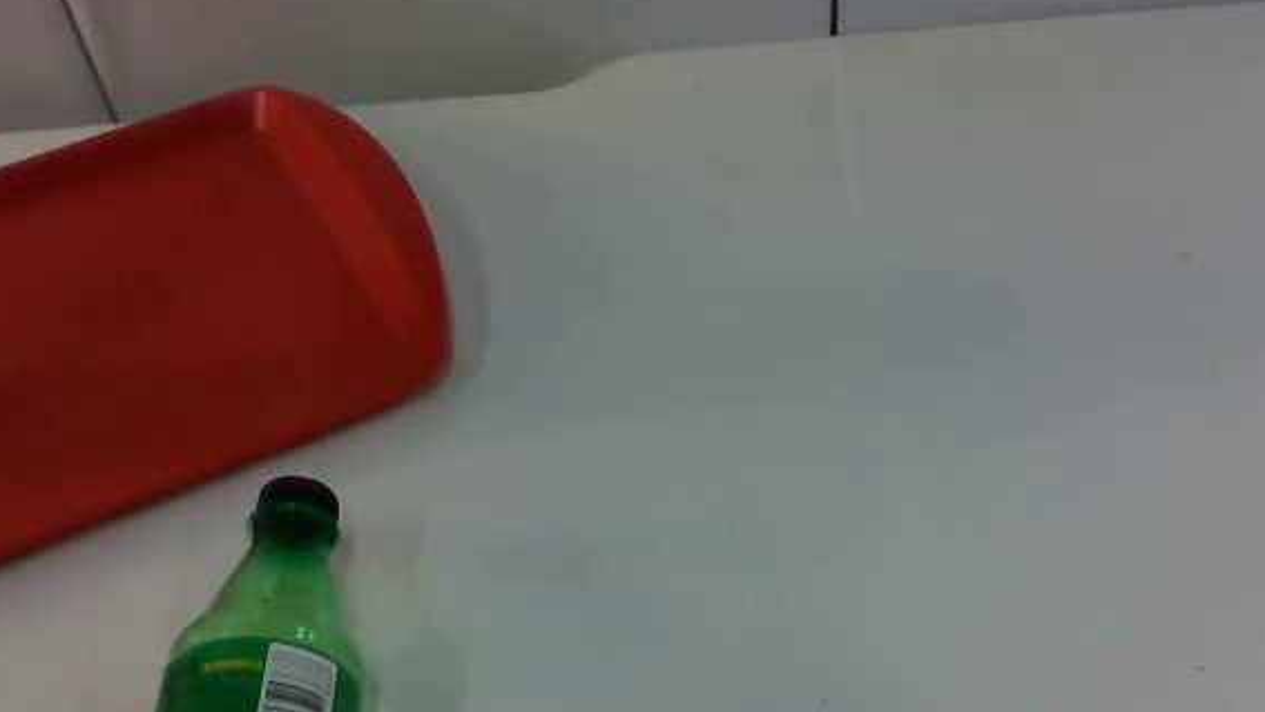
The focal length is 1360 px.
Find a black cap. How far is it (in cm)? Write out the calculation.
Pixel: (295, 510)
Endpoints: (255, 510), (338, 510)
Apparent size = 338 - 255 = 83 px
True size ≈ 2.8 cm
Distance from the camera = focal length · true size / apparent size = 1360 · 2.8 / 83 = 45.9 cm
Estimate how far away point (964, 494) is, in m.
0.52
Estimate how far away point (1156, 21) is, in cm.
71.3
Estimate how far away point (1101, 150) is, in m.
0.65
